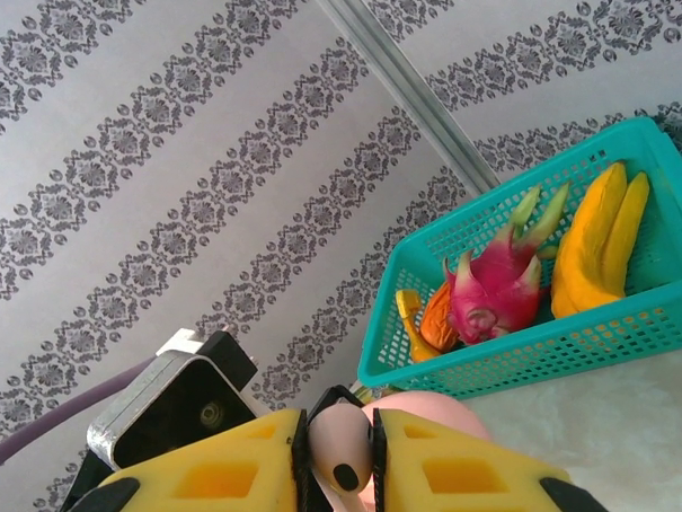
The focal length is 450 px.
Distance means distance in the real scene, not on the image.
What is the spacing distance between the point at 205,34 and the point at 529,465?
67.2 centimetres

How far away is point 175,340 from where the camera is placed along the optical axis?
0.189 metres

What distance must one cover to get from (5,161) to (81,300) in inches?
7.62

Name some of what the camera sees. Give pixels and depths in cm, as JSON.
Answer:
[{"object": "basket", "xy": [542, 344], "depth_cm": 39.2}]

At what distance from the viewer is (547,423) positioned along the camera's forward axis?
0.418 m

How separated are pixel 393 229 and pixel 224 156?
0.971 feet

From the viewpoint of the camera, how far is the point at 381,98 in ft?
2.338

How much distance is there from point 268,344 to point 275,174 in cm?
26.2

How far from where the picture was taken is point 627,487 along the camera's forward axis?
33.6 cm

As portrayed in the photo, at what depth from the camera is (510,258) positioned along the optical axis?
1.600 feet

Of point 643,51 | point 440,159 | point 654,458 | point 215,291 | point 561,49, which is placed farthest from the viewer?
point 440,159

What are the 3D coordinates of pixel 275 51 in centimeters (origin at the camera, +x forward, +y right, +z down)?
(64.4, -9.5, -29.6)

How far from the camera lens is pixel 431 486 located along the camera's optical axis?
0.069 metres

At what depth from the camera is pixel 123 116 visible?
22.94 inches

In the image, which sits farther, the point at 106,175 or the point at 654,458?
the point at 106,175

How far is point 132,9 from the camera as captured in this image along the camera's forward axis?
572 mm

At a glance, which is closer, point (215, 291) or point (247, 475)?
point (247, 475)

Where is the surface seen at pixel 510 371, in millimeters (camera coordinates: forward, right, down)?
(438, 168, 115)
